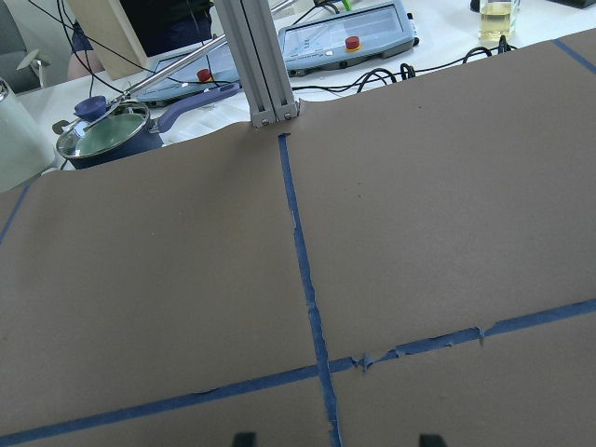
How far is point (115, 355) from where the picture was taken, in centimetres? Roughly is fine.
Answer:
Maybe 40 centimetres.
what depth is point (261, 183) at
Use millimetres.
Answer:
Maybe 531 millimetres.
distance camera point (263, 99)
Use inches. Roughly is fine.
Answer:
23 inches or so.
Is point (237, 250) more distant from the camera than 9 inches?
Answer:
yep
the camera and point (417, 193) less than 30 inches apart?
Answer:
yep
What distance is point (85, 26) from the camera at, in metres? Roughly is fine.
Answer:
Depth: 1.04 metres.
